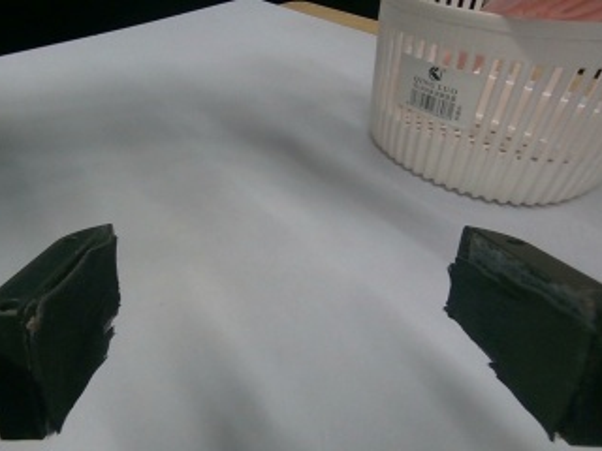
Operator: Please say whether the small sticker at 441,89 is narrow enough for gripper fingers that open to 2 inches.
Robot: yes
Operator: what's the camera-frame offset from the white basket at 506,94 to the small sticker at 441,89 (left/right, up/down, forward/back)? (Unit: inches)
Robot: left by 0.9 inches; up by 0.4 inches; forward by 0.8 inches
